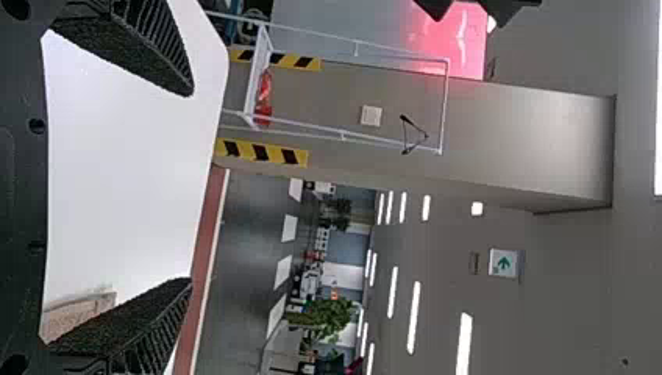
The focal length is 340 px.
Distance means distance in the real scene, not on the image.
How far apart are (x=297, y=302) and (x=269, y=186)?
17.249 ft

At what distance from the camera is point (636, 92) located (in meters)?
2.013

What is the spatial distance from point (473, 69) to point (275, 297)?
226.53 inches

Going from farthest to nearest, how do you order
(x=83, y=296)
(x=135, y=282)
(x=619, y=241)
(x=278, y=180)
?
1. (x=278, y=180)
2. (x=619, y=241)
3. (x=135, y=282)
4. (x=83, y=296)

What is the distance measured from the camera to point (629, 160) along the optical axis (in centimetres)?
198.2

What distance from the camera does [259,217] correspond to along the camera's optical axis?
4573mm

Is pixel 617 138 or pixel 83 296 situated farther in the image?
pixel 617 138

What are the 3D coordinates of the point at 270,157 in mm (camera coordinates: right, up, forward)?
(-386, 186, 2167)

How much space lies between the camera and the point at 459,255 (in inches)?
175.35

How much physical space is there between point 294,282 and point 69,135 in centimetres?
952.2

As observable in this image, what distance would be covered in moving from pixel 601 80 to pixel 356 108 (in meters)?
1.728

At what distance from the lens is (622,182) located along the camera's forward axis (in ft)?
6.591

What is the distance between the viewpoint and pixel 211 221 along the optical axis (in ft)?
9.269

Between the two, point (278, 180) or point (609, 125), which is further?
point (278, 180)

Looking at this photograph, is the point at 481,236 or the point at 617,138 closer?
the point at 617,138

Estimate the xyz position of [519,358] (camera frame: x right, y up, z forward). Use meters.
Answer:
(1.576, -1.447, 2.808)

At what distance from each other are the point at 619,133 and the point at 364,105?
5.235 feet

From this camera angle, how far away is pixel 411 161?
2.112 metres

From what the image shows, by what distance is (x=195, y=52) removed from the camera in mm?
505

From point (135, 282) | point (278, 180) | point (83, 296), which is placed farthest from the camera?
point (278, 180)

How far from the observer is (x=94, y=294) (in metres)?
0.363

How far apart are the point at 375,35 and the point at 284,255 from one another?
5671 mm

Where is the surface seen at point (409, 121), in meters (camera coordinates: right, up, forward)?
(0.473, 0.391, 2.034)
